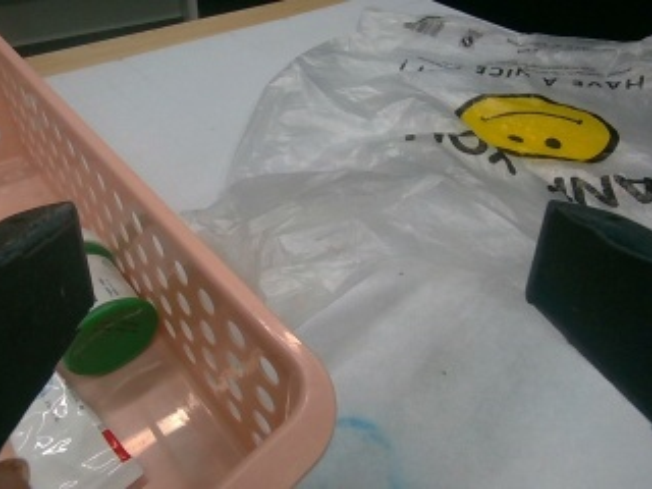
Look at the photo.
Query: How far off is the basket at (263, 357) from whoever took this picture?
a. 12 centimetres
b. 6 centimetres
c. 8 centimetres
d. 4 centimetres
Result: a
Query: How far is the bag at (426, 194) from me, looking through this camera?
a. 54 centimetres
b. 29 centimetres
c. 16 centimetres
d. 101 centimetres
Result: b
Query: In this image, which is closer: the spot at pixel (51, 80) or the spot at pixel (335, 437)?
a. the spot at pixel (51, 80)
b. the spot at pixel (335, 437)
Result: b
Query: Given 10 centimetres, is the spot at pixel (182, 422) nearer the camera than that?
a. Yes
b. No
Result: b
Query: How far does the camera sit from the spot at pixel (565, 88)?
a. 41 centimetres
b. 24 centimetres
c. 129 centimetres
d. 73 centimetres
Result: a
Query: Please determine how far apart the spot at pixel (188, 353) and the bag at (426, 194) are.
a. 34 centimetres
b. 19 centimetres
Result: b
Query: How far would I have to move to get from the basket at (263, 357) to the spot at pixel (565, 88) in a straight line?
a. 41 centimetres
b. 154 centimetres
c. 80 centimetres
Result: a
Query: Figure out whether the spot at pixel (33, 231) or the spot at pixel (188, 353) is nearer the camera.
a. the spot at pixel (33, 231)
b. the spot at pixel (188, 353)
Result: a
